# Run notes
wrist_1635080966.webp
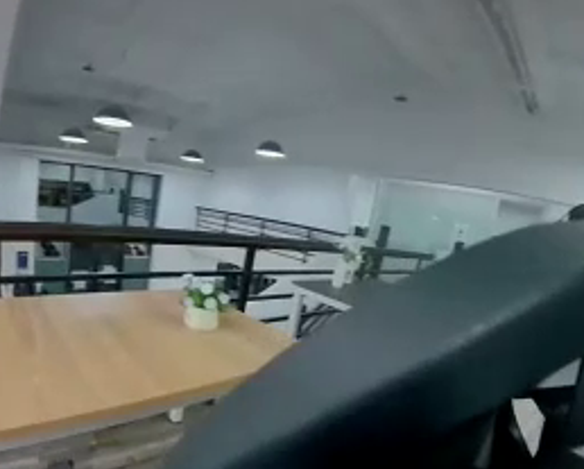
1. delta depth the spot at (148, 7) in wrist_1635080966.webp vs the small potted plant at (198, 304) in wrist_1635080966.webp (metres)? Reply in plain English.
The spot at (148, 7) in wrist_1635080966.webp is 2.61 metres farther back.
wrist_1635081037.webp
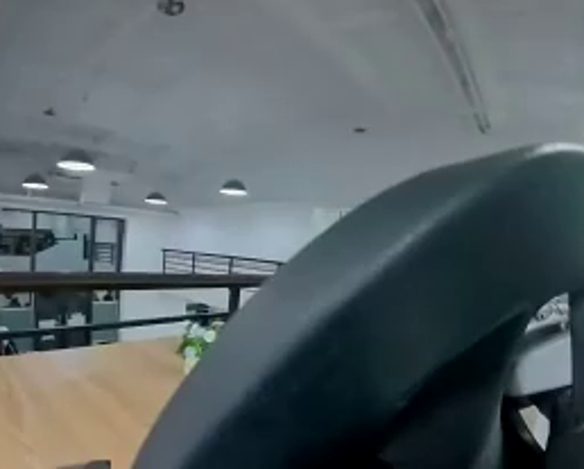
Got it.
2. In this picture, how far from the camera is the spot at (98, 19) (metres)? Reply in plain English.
Approximately 3.11 metres.
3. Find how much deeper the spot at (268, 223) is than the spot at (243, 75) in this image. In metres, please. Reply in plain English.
Close to 3.01 metres.
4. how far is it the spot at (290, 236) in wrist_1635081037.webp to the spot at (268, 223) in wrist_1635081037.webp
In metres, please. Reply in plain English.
Straight line: 0.60 metres.
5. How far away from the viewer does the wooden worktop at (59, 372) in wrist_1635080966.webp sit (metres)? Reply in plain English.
The wooden worktop at (59, 372) in wrist_1635080966.webp sits about 0.65 metres away.
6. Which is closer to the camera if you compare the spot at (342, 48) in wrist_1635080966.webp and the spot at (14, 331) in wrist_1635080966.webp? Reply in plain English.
The spot at (14, 331) in wrist_1635080966.webp is closer to the camera.
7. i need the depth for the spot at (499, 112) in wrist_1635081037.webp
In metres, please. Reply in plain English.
Close to 4.83 metres.
